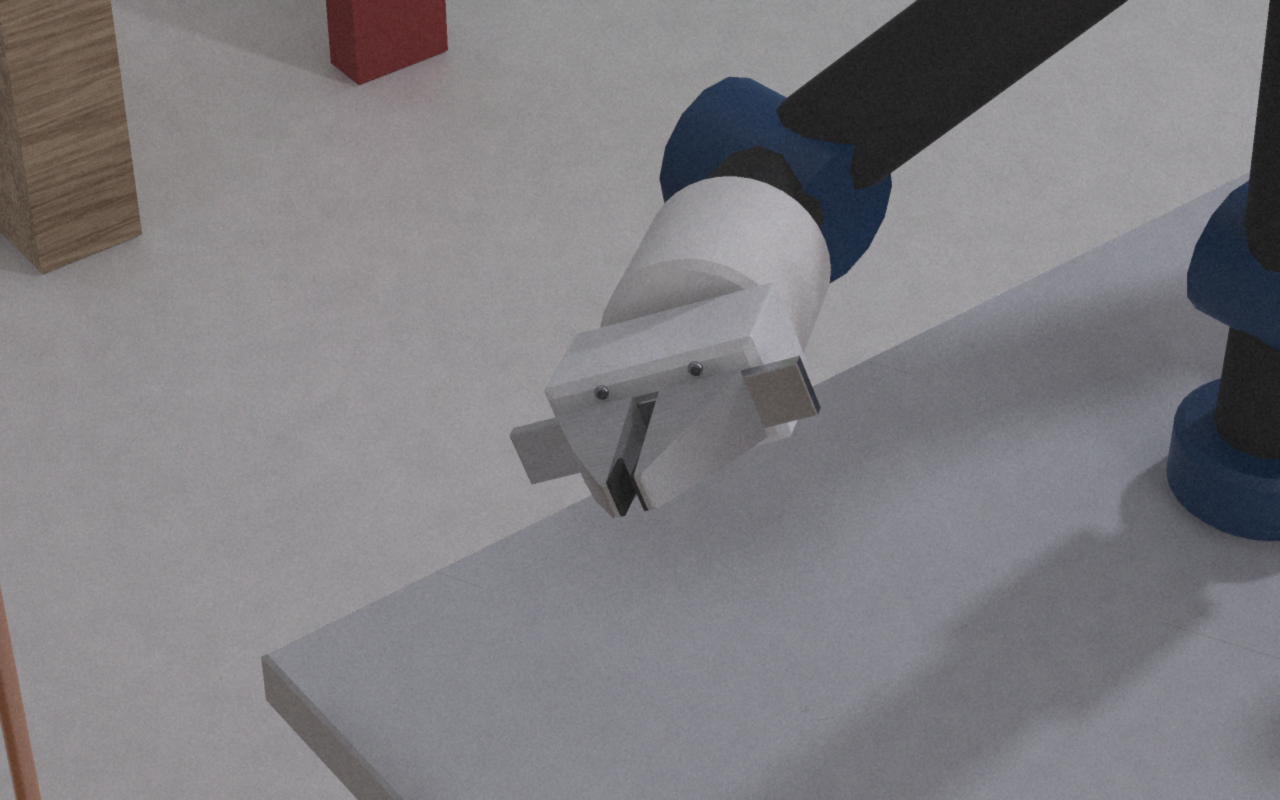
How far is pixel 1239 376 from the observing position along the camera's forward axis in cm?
118.3

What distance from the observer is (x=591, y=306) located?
107.66 inches

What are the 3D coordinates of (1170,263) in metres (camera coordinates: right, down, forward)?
(0.258, -0.066, 1.367)

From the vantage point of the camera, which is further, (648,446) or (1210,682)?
(1210,682)

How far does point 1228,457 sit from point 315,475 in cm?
144.5

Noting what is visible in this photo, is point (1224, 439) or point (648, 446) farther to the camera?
point (1224, 439)

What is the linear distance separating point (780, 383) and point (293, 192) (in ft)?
6.672

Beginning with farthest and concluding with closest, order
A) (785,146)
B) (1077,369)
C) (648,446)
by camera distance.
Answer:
(1077,369)
(785,146)
(648,446)

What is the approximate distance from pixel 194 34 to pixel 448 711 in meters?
2.106

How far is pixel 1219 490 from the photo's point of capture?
47.15 inches

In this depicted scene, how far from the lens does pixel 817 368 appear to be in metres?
2.660

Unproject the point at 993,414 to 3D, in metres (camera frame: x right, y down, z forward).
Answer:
(0.161, 0.007, 1.276)

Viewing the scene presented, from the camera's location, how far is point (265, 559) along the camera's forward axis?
96.41 inches

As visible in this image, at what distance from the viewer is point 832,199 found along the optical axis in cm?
106.0

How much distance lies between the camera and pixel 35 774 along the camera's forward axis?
6.013 ft

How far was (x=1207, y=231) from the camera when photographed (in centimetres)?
115.8

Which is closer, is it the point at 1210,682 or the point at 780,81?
the point at 1210,682

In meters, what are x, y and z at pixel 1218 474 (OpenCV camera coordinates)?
(0.246, 0.032, 1.195)

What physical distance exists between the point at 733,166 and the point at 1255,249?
0.236m

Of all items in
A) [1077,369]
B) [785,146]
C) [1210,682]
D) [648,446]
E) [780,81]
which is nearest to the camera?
[648,446]

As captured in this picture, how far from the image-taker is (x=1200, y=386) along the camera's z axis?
1241mm

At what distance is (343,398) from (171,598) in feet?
0.987

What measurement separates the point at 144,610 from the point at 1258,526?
54.62 inches
